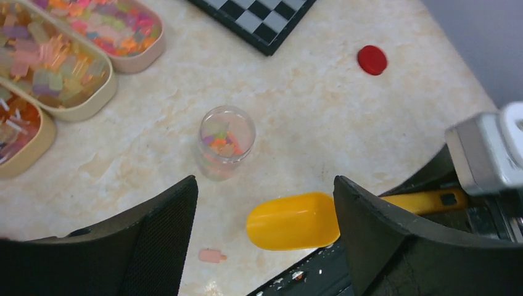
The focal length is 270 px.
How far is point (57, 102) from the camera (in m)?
0.338
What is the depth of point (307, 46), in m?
0.510
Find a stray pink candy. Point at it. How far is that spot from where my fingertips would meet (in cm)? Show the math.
Where the fingertips would meet: pixel (265, 182), depth ≈ 14.9 cm
Stray pink candy: pixel (211, 256), depth ≈ 35.7 cm
Forward = object depth - fingertip depth = 35.7 - 14.9 = 20.8 cm
Right of the fingertips ≈ -7.3 cm
Down from the fingertips ≈ 12.6 cm
Distance = sqrt(forward^2 + right^2 + down^2) = sqrt(20.8^2 + (-7.3)^2 + 12.6^2) = 25.4 cm
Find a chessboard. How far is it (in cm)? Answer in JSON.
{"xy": [262, 21], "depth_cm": 47.4}
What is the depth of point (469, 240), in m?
0.063
